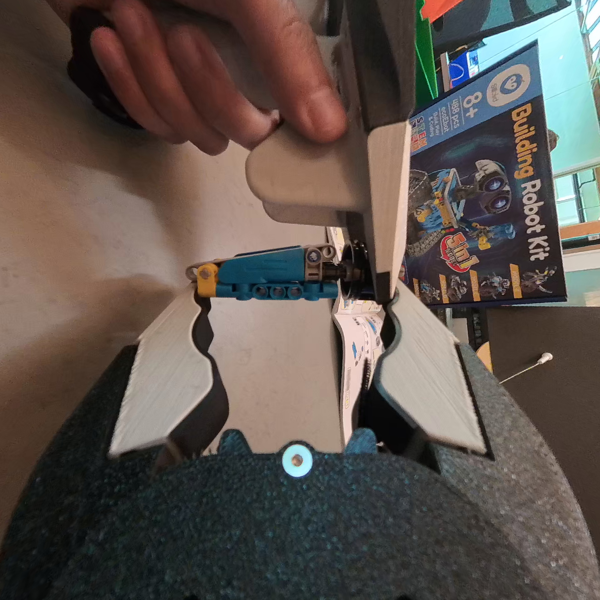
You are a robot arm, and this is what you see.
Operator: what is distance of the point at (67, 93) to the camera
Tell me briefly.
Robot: The point at (67, 93) sits about 12.3 cm away.
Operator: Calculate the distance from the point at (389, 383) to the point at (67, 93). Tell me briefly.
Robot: It comes to 19.4 cm.
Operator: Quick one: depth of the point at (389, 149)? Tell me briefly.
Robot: 8.3 cm from the camera.
